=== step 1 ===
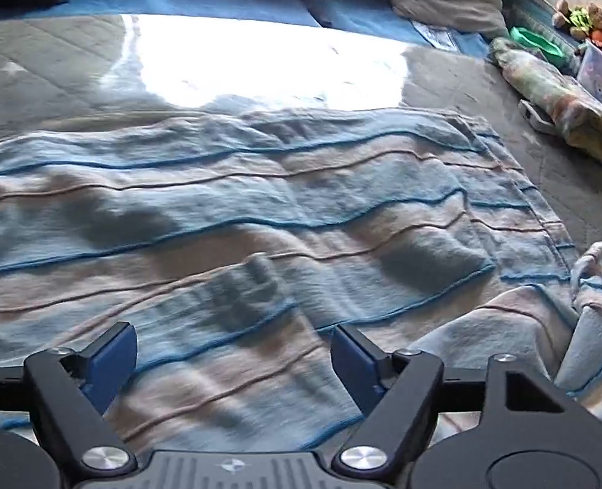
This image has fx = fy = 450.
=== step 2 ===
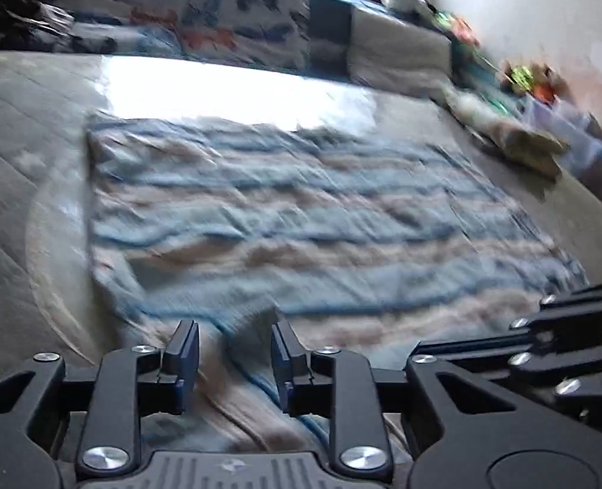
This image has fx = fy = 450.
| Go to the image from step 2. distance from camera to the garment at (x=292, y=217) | 0.317 m |
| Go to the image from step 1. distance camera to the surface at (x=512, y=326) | 0.225 m |
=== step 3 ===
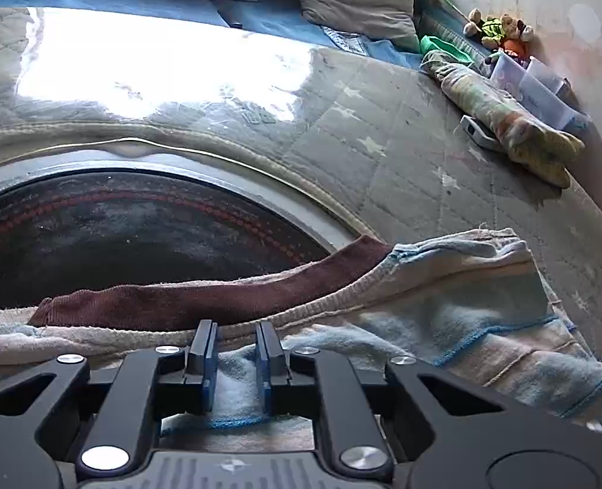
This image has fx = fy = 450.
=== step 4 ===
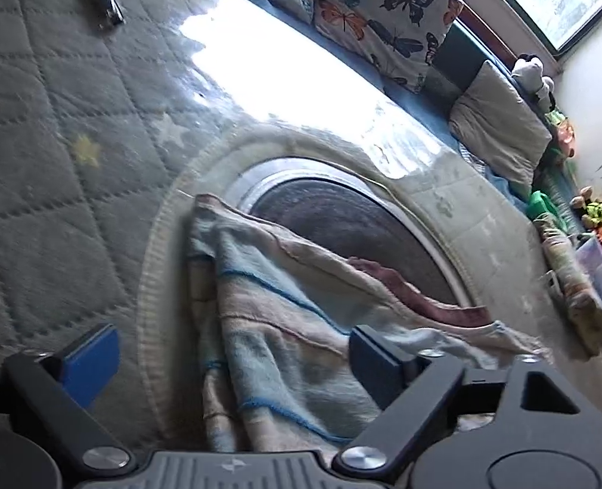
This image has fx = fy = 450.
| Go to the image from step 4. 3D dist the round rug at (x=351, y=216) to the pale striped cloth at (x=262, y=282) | 0.146 m |
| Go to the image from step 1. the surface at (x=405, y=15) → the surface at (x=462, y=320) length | 1.784 m |
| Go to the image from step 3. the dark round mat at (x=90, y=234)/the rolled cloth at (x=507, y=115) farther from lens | The rolled cloth |
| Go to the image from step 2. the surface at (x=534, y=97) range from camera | 1.744 m |
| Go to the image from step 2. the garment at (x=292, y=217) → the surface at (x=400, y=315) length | 0.106 m |
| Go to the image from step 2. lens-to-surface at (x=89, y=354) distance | 0.179 m |
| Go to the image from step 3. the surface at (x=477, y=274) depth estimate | 0.243 m |
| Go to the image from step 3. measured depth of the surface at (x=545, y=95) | 1.492 m |
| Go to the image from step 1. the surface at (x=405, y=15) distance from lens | 1.655 m |
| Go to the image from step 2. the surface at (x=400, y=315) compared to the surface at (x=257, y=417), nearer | The surface at (x=257, y=417) |
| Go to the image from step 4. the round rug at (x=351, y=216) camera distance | 0.334 m |
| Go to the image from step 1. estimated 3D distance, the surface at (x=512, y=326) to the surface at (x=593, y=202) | 0.227 m |
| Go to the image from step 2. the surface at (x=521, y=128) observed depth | 0.575 m |
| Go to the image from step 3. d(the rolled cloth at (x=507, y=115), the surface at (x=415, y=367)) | 0.430 m |
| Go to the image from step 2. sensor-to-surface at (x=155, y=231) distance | 0.258 m |
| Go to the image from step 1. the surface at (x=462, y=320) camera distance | 0.221 m |
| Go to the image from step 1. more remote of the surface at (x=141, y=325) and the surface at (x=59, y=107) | The surface at (x=59, y=107) |
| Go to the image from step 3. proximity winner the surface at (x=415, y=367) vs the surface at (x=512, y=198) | The surface at (x=415, y=367) |
